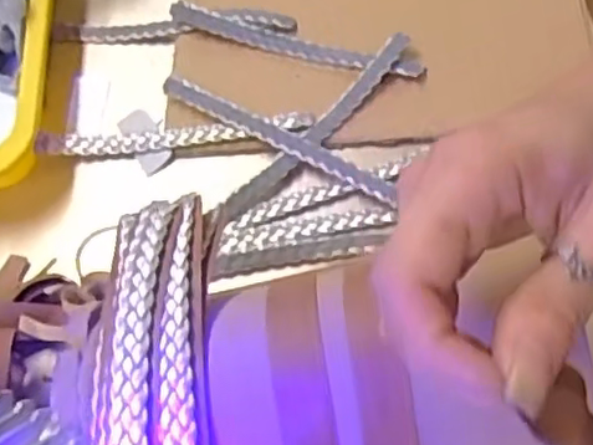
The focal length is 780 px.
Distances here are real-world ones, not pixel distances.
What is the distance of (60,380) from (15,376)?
0.137 metres

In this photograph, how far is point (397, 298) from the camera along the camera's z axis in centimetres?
18.6

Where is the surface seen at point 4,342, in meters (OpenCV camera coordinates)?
(-0.149, 0.061, 0.402)

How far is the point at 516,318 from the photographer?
0.197 metres

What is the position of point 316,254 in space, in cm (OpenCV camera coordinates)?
(1.1, 1.8, 43.0)

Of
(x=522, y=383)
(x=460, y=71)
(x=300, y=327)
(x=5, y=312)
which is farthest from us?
(x=460, y=71)

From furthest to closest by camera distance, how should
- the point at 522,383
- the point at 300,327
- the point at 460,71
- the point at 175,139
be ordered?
the point at 460,71, the point at 175,139, the point at 300,327, the point at 522,383

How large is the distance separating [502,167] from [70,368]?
0.188m

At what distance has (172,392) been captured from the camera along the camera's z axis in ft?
0.914

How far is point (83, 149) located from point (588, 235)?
1.165ft

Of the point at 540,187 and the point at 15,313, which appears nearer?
the point at 540,187

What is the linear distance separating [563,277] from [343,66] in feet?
1.034

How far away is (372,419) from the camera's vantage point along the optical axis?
29.2 centimetres

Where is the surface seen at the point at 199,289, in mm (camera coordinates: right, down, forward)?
(-38, 26, 305)

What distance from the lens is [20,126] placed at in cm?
46.8

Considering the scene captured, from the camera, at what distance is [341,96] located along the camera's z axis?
0.494 meters

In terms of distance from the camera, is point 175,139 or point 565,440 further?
point 175,139

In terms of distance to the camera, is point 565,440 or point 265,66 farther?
point 265,66

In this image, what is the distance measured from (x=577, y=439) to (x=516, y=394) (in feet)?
0.083

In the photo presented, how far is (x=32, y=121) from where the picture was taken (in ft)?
1.556

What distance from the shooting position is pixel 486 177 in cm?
19.8

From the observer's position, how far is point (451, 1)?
0.695 metres

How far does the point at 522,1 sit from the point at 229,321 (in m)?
0.508
